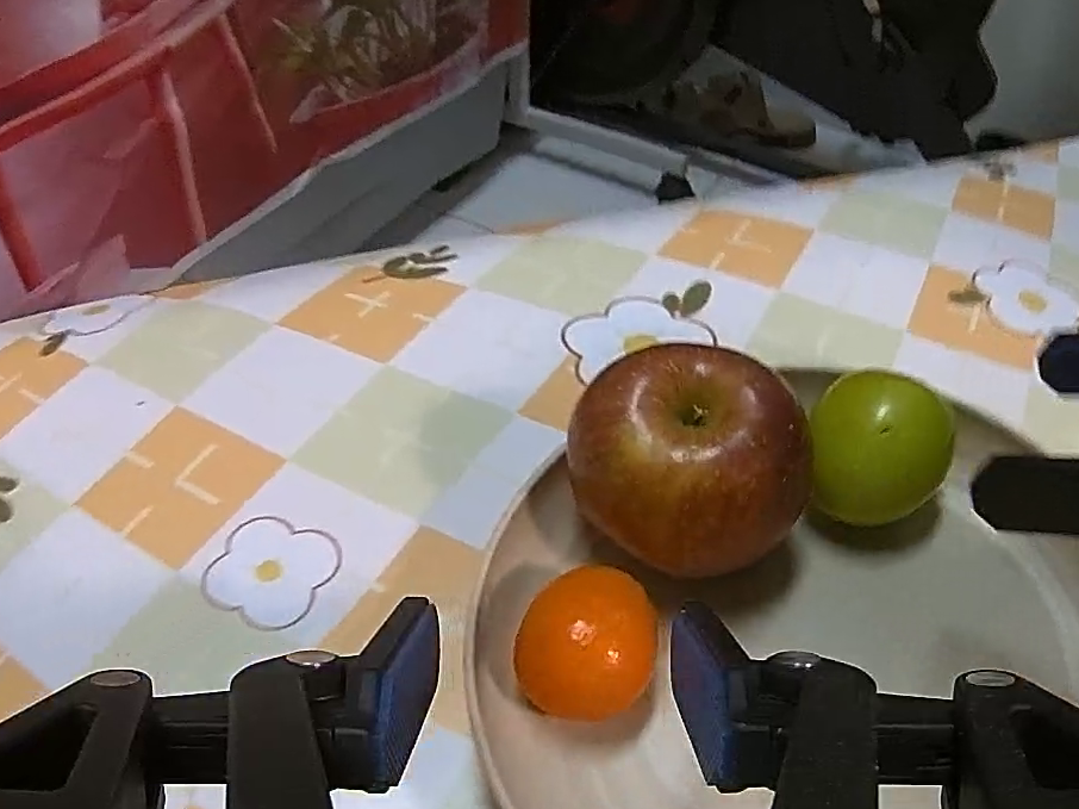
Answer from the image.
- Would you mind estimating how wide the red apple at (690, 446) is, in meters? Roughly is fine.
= 0.06
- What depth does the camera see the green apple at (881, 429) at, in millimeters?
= 242
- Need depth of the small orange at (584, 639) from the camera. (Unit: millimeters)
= 208
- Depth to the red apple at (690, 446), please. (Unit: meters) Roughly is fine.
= 0.22
